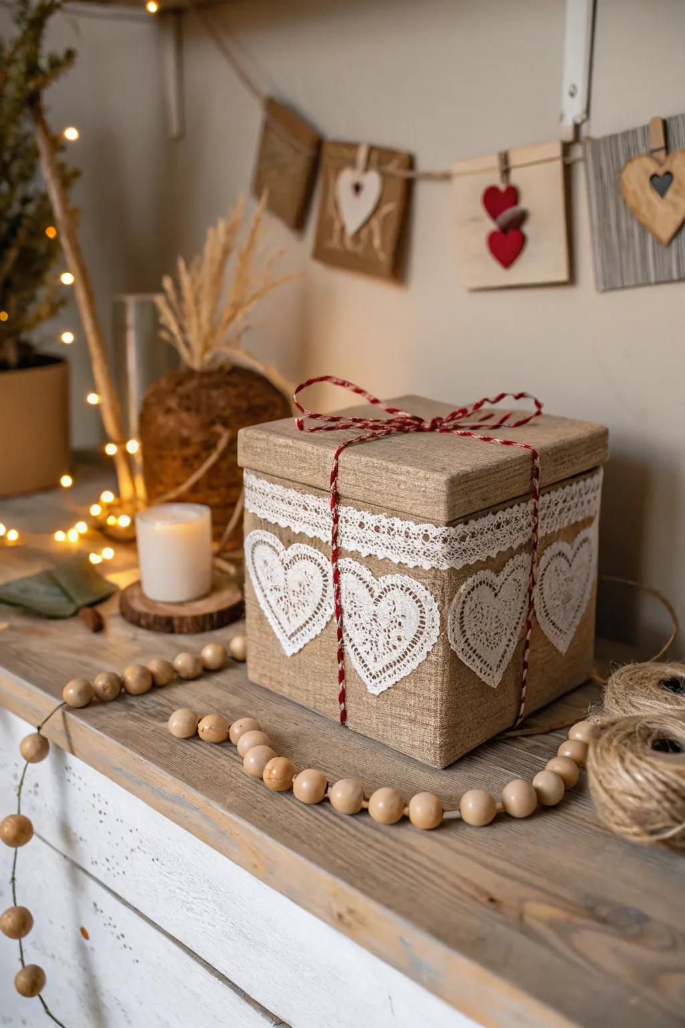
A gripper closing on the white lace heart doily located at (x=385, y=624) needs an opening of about 7.7 centimeters.
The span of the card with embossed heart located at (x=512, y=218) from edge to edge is 10.2 centimeters.
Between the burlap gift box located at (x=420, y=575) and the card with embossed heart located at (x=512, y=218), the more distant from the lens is the card with embossed heart.
